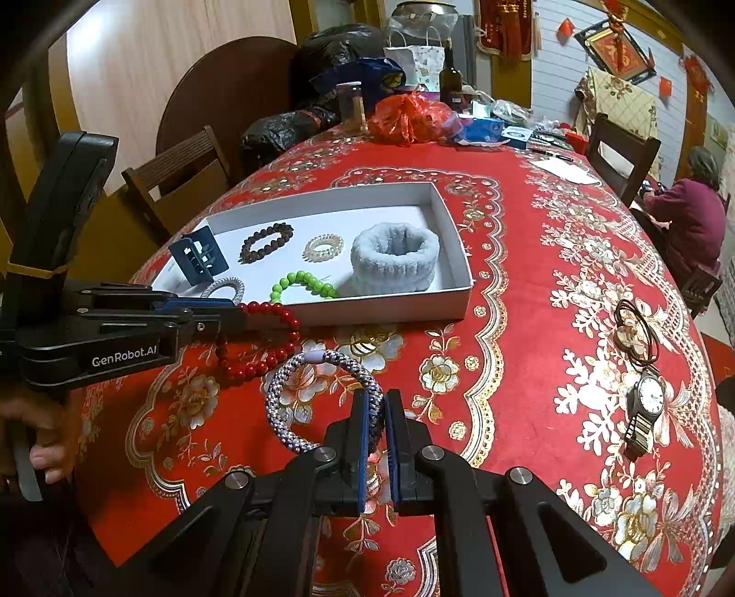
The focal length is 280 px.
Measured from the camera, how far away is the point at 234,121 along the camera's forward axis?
88.2 centimetres

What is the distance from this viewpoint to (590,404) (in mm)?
155

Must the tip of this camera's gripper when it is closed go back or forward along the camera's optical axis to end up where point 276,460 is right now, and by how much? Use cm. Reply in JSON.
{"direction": "forward", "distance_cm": 3.4}

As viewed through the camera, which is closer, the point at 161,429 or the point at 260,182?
the point at 161,429

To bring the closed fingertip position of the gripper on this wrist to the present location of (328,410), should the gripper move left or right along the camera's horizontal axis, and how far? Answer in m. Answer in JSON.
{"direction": "left", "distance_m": 0.028}

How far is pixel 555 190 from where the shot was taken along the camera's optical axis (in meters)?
0.379

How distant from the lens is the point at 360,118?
67.9 centimetres

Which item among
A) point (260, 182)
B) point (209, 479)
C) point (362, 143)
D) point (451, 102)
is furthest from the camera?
point (451, 102)

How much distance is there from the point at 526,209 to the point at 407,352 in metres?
0.299

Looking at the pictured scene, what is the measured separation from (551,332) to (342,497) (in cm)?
21.2

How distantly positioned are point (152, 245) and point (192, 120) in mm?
563

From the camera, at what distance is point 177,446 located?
6.75 inches

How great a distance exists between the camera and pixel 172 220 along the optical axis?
0.677 meters

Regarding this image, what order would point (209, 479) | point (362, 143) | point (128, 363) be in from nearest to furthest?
1. point (128, 363)
2. point (209, 479)
3. point (362, 143)

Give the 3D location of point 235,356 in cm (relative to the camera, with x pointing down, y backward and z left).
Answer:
(2.6, -22.3, 11.4)

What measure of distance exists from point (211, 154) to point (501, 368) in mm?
1097

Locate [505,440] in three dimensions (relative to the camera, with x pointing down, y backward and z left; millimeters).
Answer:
(72, -154, -86)

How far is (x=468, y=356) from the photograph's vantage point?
0.198 meters

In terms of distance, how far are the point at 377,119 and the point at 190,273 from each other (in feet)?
2.034

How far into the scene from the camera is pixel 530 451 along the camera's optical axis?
0.477ft

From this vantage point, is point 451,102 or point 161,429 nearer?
point 161,429

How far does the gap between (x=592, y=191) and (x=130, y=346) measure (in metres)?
0.680

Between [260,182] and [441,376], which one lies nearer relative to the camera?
[441,376]

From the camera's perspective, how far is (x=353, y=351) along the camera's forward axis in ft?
0.701

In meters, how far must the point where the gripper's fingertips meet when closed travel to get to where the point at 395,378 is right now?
0.068

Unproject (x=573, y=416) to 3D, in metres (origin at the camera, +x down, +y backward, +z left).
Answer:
(0.063, -0.153, -0.143)

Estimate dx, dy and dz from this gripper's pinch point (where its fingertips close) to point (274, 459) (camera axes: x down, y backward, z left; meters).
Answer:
(0.051, -0.035, 0.063)
